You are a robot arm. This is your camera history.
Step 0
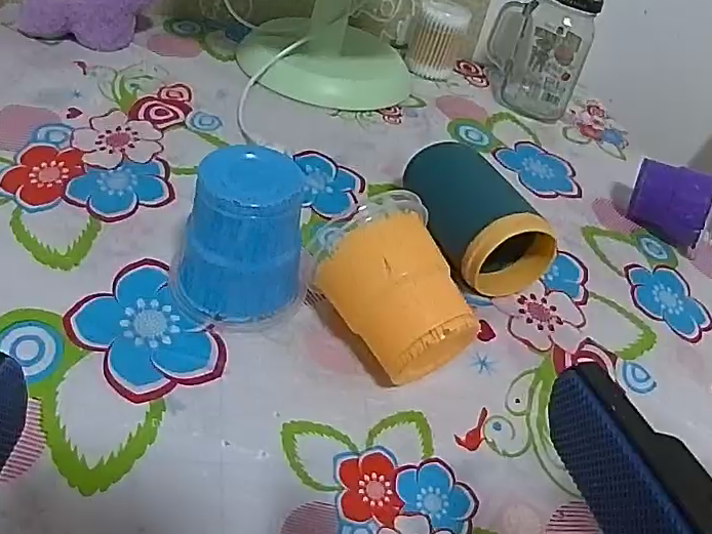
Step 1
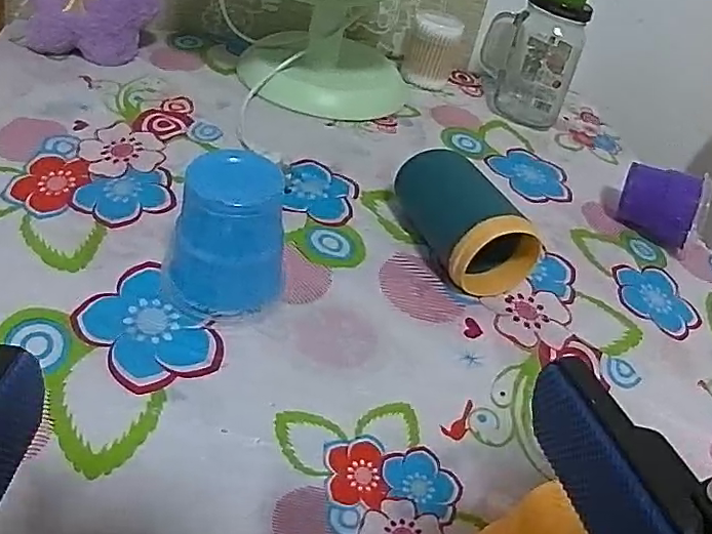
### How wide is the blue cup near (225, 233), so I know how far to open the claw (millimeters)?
about 60 millimeters

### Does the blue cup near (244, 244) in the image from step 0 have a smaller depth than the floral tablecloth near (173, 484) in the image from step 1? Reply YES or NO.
NO

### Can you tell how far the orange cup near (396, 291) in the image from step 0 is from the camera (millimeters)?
about 299 millimeters

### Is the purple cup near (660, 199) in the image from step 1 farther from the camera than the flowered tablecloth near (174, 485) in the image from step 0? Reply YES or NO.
YES

